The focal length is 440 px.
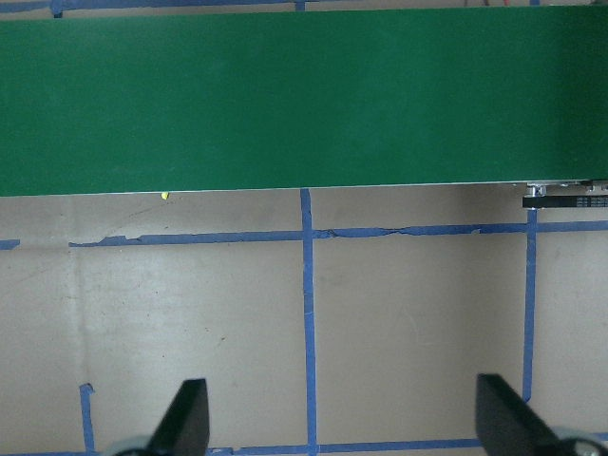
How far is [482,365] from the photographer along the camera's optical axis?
1.594 feet

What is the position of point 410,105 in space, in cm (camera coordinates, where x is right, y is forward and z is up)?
(9.1, 38.7, 10.7)

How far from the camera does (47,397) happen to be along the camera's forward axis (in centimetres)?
48.5

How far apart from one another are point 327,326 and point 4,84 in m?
0.380

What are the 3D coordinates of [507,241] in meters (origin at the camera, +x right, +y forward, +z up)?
(0.214, 0.471, -0.016)

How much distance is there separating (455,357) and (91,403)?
1.333ft

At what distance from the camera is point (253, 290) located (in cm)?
47.4

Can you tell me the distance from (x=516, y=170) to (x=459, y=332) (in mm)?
189

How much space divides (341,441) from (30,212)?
1.375 feet

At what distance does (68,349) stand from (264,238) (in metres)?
0.247

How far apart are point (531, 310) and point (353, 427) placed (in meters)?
0.235

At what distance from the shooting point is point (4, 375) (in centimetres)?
48.2

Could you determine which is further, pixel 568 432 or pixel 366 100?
pixel 568 432

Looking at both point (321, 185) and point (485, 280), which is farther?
point (485, 280)

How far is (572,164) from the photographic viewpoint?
39.3cm

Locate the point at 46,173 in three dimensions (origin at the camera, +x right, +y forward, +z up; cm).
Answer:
(-23.0, 38.6, 4.7)

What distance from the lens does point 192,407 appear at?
0.417 ft

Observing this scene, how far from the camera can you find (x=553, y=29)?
1.252 ft

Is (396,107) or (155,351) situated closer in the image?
(396,107)

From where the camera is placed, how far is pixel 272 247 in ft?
1.539

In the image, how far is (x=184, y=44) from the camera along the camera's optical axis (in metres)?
0.377
